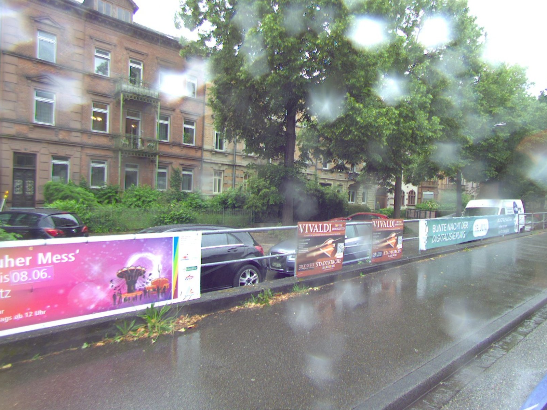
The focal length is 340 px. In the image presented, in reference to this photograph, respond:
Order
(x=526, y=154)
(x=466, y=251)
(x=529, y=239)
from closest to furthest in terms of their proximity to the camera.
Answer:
(x=466, y=251) < (x=529, y=239) < (x=526, y=154)

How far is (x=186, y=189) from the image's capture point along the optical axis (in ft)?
91.5

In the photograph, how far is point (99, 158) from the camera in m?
23.1

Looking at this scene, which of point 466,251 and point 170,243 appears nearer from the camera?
point 170,243

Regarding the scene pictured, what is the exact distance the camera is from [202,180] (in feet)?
91.3

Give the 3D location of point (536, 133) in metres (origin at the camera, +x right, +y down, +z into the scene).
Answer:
(22.06, -5.81, 27.39)

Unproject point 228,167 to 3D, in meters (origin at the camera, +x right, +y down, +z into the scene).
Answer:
(-3.86, -3.09, 29.36)

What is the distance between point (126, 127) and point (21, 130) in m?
8.48

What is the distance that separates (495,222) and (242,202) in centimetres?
1589

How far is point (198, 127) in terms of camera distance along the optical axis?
90.1ft

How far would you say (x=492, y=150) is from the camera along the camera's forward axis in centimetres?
2710

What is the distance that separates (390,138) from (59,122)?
1967 cm

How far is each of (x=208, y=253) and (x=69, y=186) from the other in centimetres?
1757

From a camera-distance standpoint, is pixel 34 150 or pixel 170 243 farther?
pixel 34 150

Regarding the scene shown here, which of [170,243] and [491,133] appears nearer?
[170,243]

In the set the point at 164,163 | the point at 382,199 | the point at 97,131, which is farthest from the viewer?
the point at 382,199

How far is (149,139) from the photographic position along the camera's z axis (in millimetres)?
23655

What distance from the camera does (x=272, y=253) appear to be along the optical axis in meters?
8.87

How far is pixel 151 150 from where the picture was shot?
77.7 ft

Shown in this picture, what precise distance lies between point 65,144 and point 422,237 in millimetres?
21929

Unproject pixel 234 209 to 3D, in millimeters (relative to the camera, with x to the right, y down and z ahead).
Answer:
(-2633, 335, 23318)

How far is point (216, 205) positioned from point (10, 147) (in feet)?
41.2

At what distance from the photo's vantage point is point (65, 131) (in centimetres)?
2171
